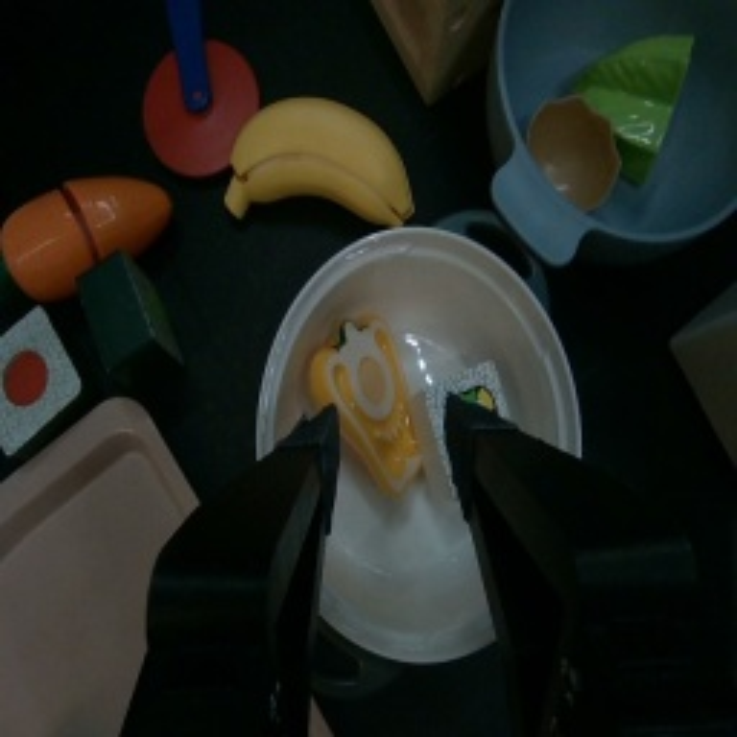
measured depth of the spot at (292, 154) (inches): 9
